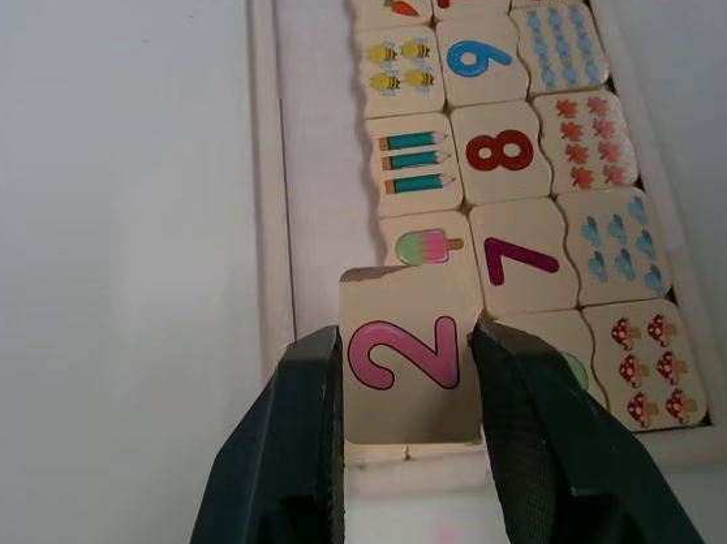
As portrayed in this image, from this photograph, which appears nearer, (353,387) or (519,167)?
(353,387)

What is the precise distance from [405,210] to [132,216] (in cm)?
9.5

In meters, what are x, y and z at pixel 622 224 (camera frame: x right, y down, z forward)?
(0.081, -0.015, 0.161)

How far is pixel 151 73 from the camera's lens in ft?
0.64

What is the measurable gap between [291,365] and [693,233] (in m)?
0.14

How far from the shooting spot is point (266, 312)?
0.535 ft

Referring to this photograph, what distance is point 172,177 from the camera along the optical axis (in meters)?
0.18

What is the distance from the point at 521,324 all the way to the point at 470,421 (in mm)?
65

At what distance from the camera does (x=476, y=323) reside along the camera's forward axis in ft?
0.32

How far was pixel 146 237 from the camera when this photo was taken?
175mm

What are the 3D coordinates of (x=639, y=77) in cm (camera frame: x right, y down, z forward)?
(9.6, -6.8, 17.9)

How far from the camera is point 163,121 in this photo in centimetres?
18.8

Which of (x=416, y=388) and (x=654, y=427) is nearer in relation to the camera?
(x=416, y=388)

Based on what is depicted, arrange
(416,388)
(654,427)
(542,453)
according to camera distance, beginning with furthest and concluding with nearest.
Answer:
(654,427), (416,388), (542,453)

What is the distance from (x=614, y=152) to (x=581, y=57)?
38 mm

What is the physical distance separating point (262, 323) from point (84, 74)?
0.12 m

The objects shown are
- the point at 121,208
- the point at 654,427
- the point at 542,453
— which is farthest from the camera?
the point at 121,208

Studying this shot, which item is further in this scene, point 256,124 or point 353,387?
point 256,124

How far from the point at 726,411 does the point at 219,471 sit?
148 mm

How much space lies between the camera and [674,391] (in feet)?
0.48

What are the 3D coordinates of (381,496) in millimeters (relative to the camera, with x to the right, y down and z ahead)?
(5, 64, 145)

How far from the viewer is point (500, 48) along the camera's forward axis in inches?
7.15

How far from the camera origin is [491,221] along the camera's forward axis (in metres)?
0.16
